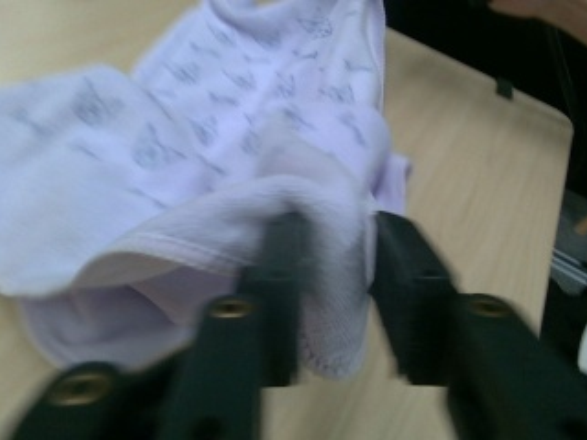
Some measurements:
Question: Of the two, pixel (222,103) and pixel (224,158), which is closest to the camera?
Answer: Pixel (224,158)

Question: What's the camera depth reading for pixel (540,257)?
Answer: 29.5 cm

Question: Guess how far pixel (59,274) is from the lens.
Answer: 20.5 cm

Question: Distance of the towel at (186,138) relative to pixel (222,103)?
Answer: 6.0 cm

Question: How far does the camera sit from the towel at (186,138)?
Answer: 27.9 cm

